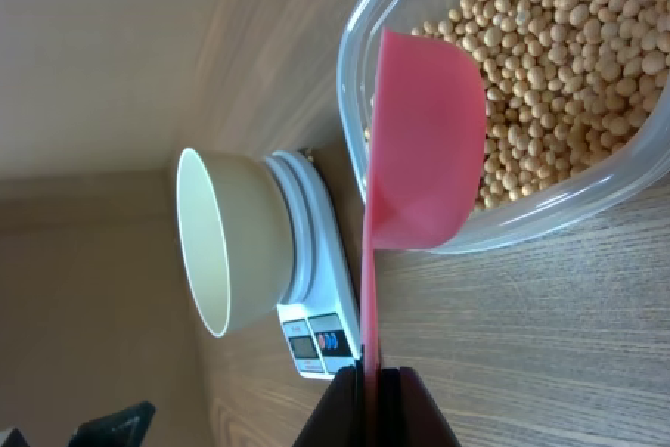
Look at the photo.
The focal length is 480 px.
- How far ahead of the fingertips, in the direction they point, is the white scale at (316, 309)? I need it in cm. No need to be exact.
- That'd be 28 cm.
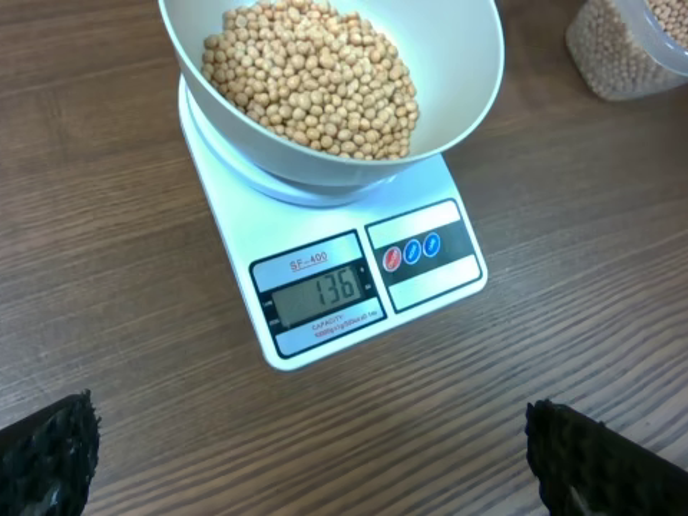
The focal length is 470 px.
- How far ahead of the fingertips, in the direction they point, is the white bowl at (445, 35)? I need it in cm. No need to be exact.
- That'd be 22 cm.
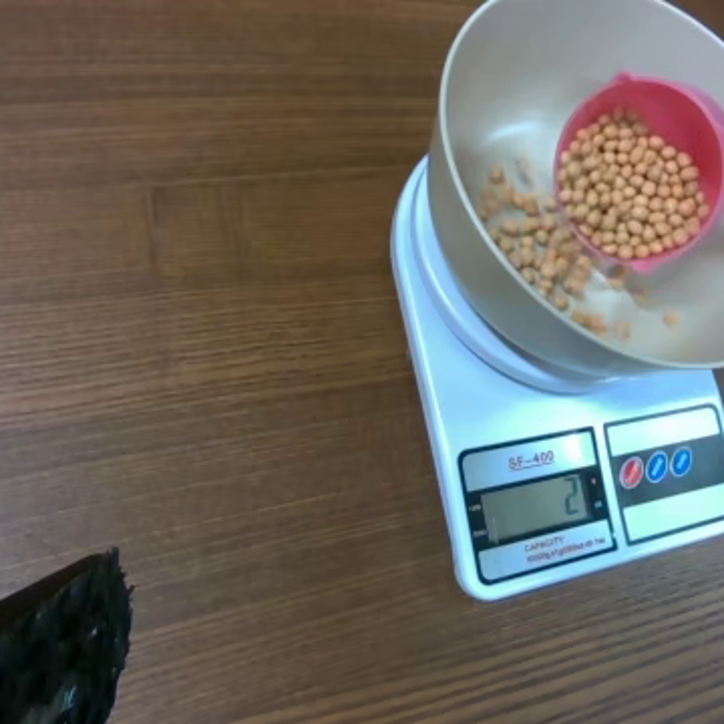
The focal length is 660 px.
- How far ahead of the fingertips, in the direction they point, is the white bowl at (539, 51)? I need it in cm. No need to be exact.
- That'd be 24 cm.
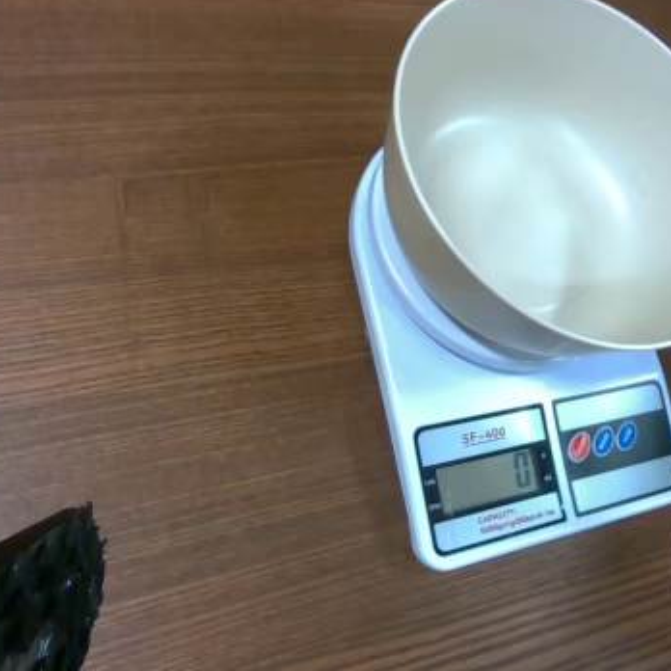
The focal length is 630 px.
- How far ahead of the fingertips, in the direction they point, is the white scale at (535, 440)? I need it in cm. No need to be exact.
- That'd be 17 cm.
